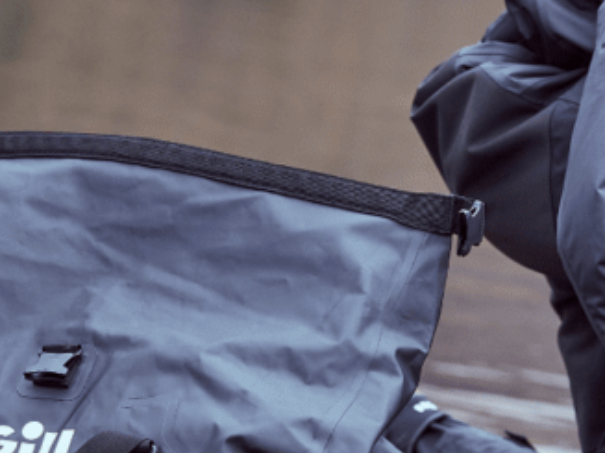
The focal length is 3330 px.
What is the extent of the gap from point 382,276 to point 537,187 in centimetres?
107

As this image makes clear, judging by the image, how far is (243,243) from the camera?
5.58 m

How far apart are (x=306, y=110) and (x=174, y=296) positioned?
16659 mm

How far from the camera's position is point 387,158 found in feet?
65.5

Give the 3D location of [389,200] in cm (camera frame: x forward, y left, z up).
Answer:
(554, -14, 4)

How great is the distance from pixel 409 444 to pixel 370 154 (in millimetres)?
12520

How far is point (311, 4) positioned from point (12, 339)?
2756cm

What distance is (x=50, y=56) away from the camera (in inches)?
879

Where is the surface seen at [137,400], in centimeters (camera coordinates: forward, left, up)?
(530, 26, -28)

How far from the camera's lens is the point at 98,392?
5.34 m

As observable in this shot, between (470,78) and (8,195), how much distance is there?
130 centimetres

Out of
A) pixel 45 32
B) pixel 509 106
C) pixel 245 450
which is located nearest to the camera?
pixel 245 450

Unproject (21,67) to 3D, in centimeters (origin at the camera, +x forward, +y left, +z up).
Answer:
(2114, 178, 101)

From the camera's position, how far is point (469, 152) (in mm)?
6668

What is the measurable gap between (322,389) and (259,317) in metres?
0.23

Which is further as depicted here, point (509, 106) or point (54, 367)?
point (509, 106)

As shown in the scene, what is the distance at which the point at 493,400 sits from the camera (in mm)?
12055

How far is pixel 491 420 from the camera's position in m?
11.6

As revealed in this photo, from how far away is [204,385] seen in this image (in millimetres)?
5307

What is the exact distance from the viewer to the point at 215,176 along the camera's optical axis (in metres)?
5.64

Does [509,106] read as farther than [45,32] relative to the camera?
No

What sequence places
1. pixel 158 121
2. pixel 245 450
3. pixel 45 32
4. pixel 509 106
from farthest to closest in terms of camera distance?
pixel 45 32 → pixel 158 121 → pixel 509 106 → pixel 245 450

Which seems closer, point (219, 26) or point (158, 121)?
point (158, 121)
